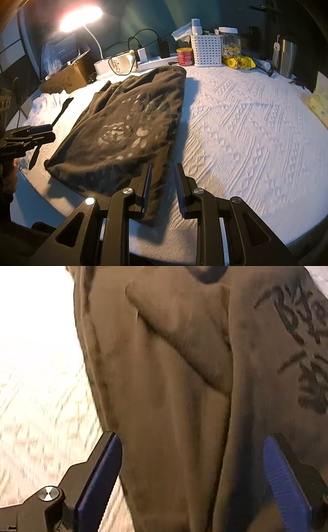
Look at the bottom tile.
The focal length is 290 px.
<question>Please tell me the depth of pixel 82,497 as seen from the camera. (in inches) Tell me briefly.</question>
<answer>Pixel 82,497 appears at a camera distance of 3.3 inches.</answer>
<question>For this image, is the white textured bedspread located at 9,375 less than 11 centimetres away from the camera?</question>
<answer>No</answer>
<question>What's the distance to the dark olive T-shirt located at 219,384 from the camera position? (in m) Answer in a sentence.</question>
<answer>The camera is separated from the dark olive T-shirt located at 219,384 by 0.197 metres.</answer>
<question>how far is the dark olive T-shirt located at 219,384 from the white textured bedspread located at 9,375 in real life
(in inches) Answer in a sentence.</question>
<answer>From the white textured bedspread located at 9,375 to the dark olive T-shirt located at 219,384 it is 6.6 inches.</answer>
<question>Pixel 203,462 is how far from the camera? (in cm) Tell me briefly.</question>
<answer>Measured from the camera, pixel 203,462 is 17.1 centimetres away.</answer>
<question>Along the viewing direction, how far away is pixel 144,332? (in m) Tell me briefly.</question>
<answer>Pixel 144,332 sits 0.227 metres from the camera.</answer>
